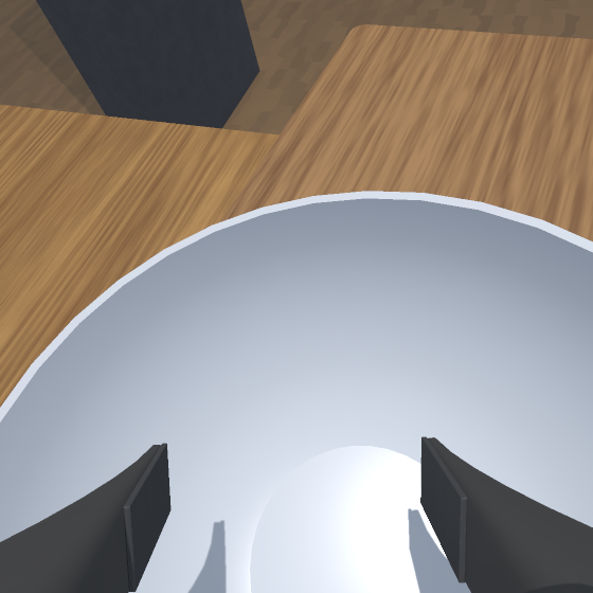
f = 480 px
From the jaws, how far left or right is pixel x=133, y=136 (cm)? Left by 10.2 centimetres.
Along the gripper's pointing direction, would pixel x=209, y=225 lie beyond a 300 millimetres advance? No.
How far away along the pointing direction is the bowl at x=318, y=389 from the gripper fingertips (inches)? ~2.5 inches.
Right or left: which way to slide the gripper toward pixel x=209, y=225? Left.
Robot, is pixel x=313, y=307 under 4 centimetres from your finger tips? No.
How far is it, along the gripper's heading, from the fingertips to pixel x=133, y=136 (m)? ~0.213 metres.
